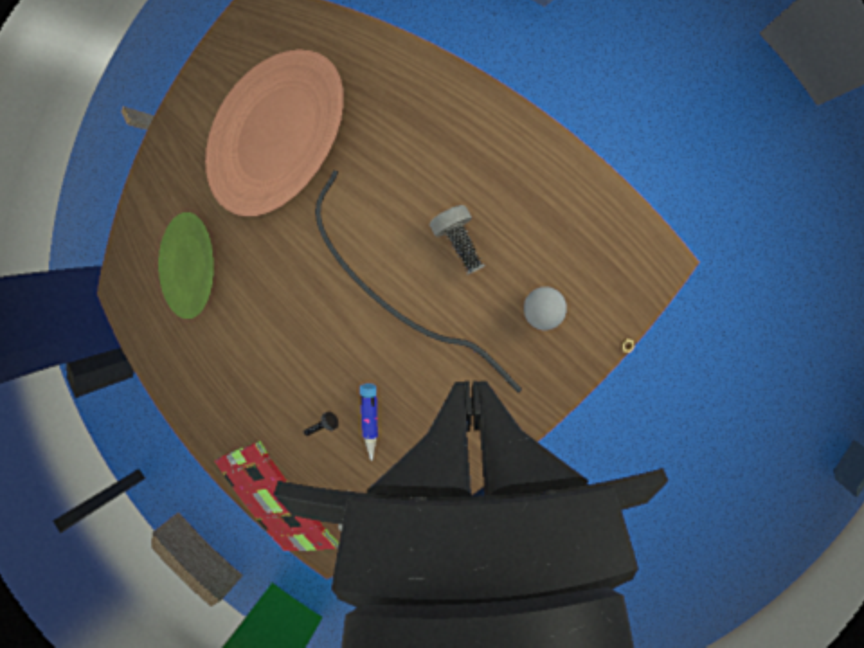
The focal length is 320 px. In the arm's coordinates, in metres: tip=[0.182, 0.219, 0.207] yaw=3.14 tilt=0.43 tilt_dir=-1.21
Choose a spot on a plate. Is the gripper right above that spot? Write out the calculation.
Plate: at (274, 132)
Spot straight below the gripper: (487, 313)
Error right in the image ≈ -0.256 m
Error up in the image ≈ 0.224 m
Image right, in the arm's axes = (cos(yaw), sin(yaw)) = (cos(3.14), sin(3.14)) = (-1.000, 0.002)
Image up, in the arm's axes = (-sin(yaw), cos(yaw)) = (-0.002, -1.000)
Move = error right × image right + error up × image up = -0.256 × (-1.000, 0.002) + 0.224 × (-0.002, -1.000) = (0.256, -0.225) m
Target = tip + move = (0.182, 0.219) + (0.256, -0.225) = (0.438, -0.006) m
Distance to move = √(0.256² + (-0.225)²) = 0.341 m
Lined up (within 0.02 m)? 0.341 ≥ 0.02, so no
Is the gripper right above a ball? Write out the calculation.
Ball: at (544, 308)
Spot straight below the gripper: (487, 313)
Error right in the image ≈ 0.051 m
Error up in the image ≈ 0.011 m
Image right, in the arm's axes = (cos(yaw), sin(yaw)) = (cos(3.14), sin(3.14)) = (-1.000, 0.002)
Image up, in the arm's axes = (-sin(yaw), cos(yaw)) = (-0.002, -1.000)
Move = error right × image right + error up × image up = 0.051 × (-1.000, 0.002) + 0.011 × (-0.002, -1.000) = (-0.051, -0.011) m
Target = tip + move = (0.182, 0.219) + (-0.051, -0.011) = (0.131, 0.208) m
Distance to move = √((-0.051)² + (-0.011)²) = 0.052 m
Lined up (within 0.02 m)? 0.052 ≥ 0.02, so no
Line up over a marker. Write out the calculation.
Marker: at (369, 416)
Spot straight below the gripper: (487, 313)
Error right in the image ≈ -0.126 m
Error up in the image ≈ -0.117 m
Image right, in the arm's axes = (cos(yaw), sin(yaw)) = (cos(3.14), sin(3.14)) = (-1.000, 0.002)
Image up, in the arm's axes = (-sin(yaw), cos(yaw)) = (-0.002, -1.000)
Move = error right × image right + error up × image up = -0.126 × (-1.000, 0.002) + (-0.117) × (-0.002, -1.000) = (0.126, 0.117) m
Target = tip + move = (0.182, 0.219) + (0.126, 0.117) = (0.308, 0.336) m
Distance to move = √(0.126² + 0.117²) = 0.172 m
Lined up to begin with (within 0.02 m)? 0.172 ≥ 0.02, so no
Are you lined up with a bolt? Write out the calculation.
Bolt: at (458, 234)
Spot straight below the gripper: (487, 313)
Error right in the image ≈ -0.026 m
Error up in the image ≈ 0.075 m
Image right, in the arm's axes = (cos(yaw), sin(yaw)) = (cos(3.14), sin(3.14)) = (-1.000, 0.002)
Image up, in the arm's axes = (-sin(yaw), cos(yaw)) = (-0.002, -1.000)
Move = error right × image right + error up × image up = -0.026 × (-1.000, 0.002) + 0.075 × (-0.002, -1.000) = (0.026, -0.075) m
Target = tip + move = (0.182, 0.219) + (0.026, -0.075) = (0.208, 0.144) m
Distance to move = √(0.026² + (-0.075)²) = 0.079 m
Lined up (within 0.02 m)? 0.079 ≥ 0.02, so no
